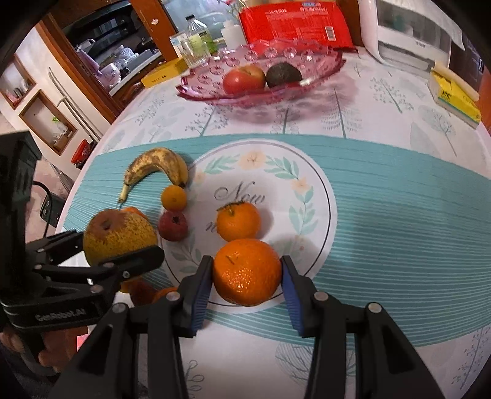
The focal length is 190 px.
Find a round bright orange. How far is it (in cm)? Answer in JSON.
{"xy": [246, 266], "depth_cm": 10.6}
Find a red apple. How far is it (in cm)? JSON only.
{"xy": [241, 79], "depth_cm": 22.6}
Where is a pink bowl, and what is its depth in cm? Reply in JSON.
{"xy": [318, 61], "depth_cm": 23.6}
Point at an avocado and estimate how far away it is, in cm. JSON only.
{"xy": [284, 72], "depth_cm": 21.4}
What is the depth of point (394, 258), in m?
0.131
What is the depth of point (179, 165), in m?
0.220
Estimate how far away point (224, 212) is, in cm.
16.2
